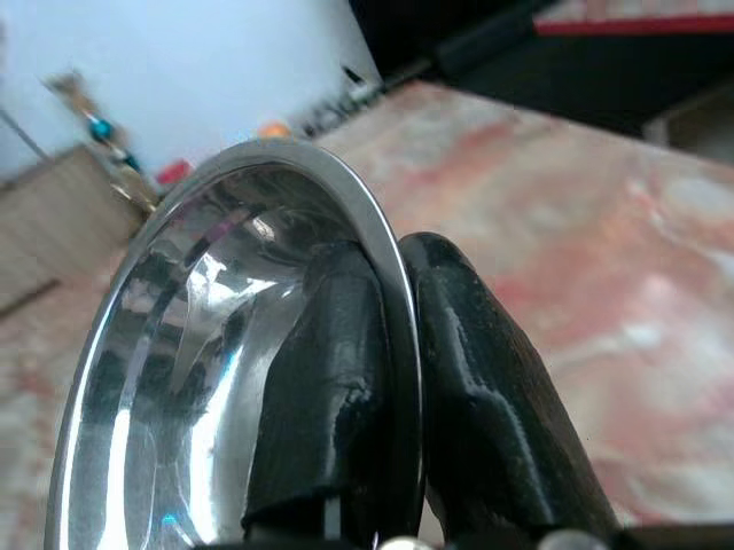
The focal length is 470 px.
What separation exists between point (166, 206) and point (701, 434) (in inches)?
8.30

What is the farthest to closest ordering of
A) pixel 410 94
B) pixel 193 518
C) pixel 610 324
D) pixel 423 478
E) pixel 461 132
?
pixel 410 94, pixel 461 132, pixel 610 324, pixel 193 518, pixel 423 478

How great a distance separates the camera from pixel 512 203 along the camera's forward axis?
0.368 meters

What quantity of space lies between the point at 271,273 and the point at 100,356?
0.068 meters

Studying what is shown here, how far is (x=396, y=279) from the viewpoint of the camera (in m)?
0.074

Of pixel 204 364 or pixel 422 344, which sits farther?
pixel 204 364

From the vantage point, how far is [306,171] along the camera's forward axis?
10.8 centimetres

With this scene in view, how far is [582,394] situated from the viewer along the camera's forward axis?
20.9 centimetres

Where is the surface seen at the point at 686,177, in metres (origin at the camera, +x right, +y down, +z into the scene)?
(0.203, -0.058, 0.289)

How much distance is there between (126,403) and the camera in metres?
0.164

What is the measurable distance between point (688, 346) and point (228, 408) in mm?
195

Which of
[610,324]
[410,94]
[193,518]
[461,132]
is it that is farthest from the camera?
[410,94]

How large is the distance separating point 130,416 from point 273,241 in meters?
0.082

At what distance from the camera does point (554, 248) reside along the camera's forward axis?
299 millimetres

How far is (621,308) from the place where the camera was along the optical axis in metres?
0.235

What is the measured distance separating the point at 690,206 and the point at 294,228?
0.808ft

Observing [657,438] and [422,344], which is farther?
[657,438]

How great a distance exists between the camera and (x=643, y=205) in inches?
11.36

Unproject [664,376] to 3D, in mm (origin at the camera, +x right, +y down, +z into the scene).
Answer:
(128, 46, 197)

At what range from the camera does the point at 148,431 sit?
16.1 centimetres

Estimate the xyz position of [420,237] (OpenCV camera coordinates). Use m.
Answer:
(0.010, -0.006, 0.084)

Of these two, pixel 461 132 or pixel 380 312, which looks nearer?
pixel 380 312

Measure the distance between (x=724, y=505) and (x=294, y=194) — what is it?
0.172 metres
